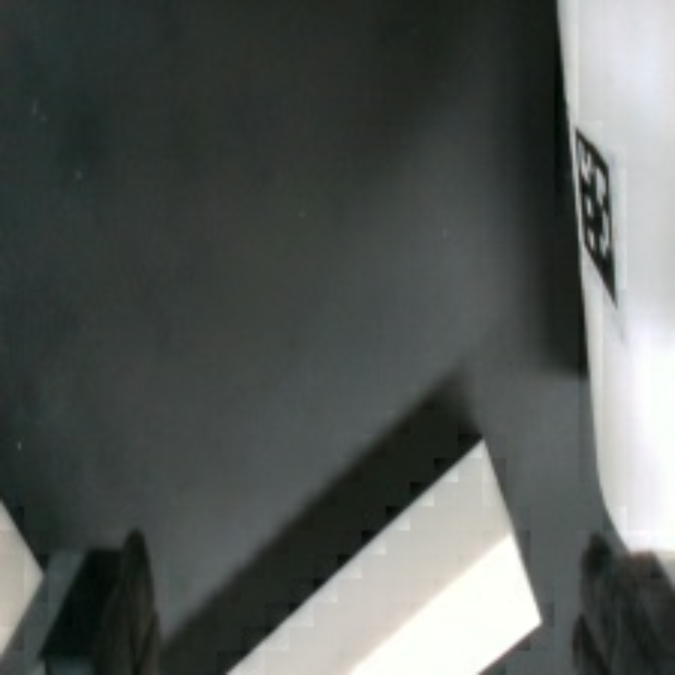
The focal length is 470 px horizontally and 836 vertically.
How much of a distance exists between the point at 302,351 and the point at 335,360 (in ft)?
0.036

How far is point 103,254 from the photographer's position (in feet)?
0.495

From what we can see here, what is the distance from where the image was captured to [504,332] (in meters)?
0.155

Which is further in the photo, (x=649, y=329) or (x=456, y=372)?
(x=456, y=372)

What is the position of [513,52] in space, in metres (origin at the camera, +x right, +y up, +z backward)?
(0.049, 0.045, -0.137)

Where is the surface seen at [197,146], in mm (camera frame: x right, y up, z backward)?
(-44, 32, -144)

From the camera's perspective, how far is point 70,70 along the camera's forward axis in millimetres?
139

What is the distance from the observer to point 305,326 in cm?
15.5

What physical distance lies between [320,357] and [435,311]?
0.038 m

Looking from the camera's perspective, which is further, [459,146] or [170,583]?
[170,583]

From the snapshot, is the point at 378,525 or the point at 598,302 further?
the point at 378,525

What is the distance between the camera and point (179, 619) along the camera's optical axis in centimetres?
18.1

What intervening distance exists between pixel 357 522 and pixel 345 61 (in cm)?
8.9

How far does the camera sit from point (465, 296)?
0.152 m

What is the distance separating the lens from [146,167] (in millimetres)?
145

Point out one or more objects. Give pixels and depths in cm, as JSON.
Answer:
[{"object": "pale slab", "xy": [423, 558], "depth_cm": 15.3}]

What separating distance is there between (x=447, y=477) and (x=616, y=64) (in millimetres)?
95

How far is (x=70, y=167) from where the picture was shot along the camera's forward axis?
14.5 cm
